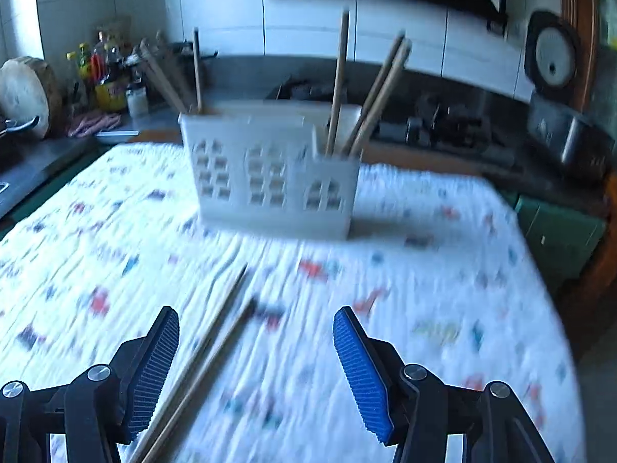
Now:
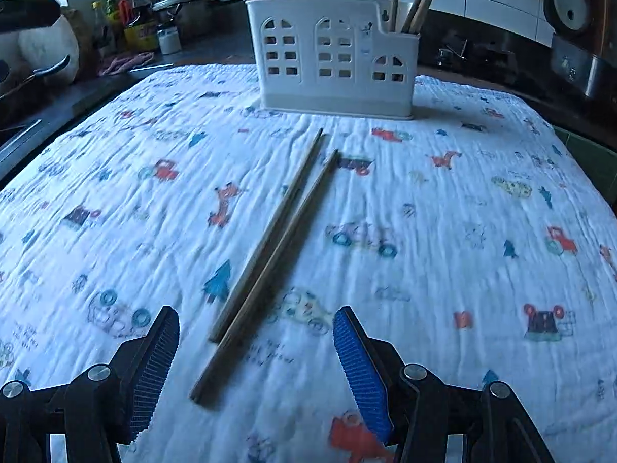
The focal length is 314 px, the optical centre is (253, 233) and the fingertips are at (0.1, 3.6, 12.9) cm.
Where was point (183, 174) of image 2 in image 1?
[114, 310]
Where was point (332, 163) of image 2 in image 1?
[246, 312]
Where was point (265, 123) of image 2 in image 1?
[195, 248]
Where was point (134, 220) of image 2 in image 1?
[71, 355]
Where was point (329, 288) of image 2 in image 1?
[211, 455]
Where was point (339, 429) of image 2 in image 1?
out of view
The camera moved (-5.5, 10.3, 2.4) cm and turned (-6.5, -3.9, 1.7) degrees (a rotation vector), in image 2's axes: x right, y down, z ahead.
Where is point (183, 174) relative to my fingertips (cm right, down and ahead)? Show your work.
In image 1: (114, 310)
Lens distortion: too large to triangulate
Estimated depth ≈ 28.1 cm
Right of the camera ≈ -6.4 cm
Down from the camera ≈ -5.5 cm
From the fingertips = (right, down, depth) − fingertips = (-6.4, -5.5, 28.1) − (0.1, 3.6, 12.9) = (-6.5, -9.1, 15.2) cm
Would closing now pinch that exact spot? no
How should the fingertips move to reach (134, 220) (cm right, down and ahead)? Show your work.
In image 1: (71, 355)
Lens distortion: too large to triangulate
Estimated depth ≈ 24.3 cm
Right of the camera ≈ -9.7 cm
Down from the camera ≈ -1.1 cm
From the fingertips = (right, down, depth) − fingertips = (-9.7, -1.1, 24.3) − (0.1, 3.6, 12.9) = (-9.8, -4.7, 11.4) cm
Would closing now pinch that exact spot? no
